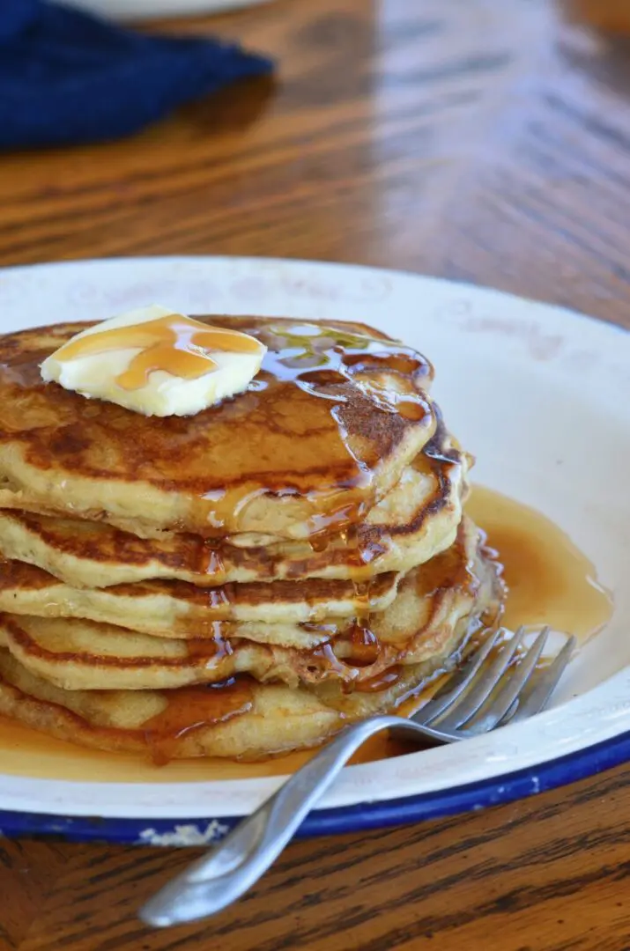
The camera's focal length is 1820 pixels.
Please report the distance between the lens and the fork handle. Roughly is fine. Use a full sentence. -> The distance between the lens and the fork handle is 17in.
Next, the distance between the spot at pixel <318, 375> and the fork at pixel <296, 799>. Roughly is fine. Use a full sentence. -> The 3D distance between the spot at pixel <318, 375> and the fork at pixel <296, 799> comes to 6in.
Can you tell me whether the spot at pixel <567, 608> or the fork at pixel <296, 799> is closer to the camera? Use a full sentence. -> Of the spot at pixel <567, 608> and the fork at pixel <296, 799>, the lower depth value goes to the fork at pixel <296, 799>.
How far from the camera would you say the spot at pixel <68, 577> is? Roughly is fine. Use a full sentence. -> The spot at pixel <68, 577> appears at a camera distance of 20in.
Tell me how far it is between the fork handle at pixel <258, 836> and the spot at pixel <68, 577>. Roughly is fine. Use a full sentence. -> Measured in 3D, the distance from the fork handle at pixel <258, 836> to the spot at pixel <68, 577> is 4in.
